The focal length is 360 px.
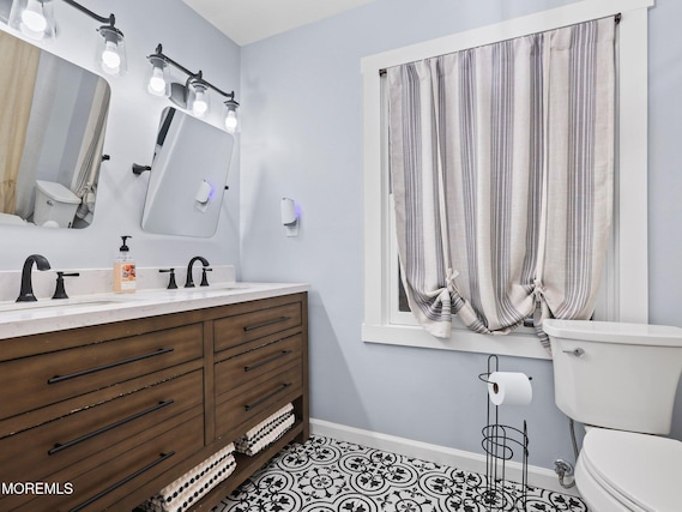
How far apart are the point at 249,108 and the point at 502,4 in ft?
5.22

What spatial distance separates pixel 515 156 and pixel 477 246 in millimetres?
449

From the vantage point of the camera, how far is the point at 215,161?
2.24 meters

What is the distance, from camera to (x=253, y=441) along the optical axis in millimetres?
1751

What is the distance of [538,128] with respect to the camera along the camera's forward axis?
5.58ft

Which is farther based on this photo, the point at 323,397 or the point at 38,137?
the point at 323,397

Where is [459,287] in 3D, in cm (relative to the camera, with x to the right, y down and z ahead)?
(59, 16, 183)

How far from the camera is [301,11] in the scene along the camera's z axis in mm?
2165

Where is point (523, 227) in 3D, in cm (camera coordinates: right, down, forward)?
(84, -13, 169)

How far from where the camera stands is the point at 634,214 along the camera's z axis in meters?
1.55

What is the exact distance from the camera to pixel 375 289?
81.1 inches

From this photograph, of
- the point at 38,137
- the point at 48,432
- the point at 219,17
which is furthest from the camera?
the point at 219,17

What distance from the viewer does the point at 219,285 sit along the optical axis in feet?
7.19

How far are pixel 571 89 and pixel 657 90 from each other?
314 millimetres

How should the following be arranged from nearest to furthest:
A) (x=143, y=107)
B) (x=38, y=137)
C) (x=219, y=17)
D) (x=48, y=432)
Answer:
1. (x=48, y=432)
2. (x=38, y=137)
3. (x=143, y=107)
4. (x=219, y=17)

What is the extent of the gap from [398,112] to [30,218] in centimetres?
175

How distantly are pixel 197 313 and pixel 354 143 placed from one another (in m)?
1.31

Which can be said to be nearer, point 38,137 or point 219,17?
point 38,137

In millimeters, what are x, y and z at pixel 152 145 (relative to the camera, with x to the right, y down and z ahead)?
(-1002, -587, 1919)

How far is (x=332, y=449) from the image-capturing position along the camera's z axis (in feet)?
6.75

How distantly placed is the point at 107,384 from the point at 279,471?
1.10 metres

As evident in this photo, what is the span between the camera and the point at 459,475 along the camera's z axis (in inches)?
71.3

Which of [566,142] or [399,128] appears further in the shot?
[399,128]
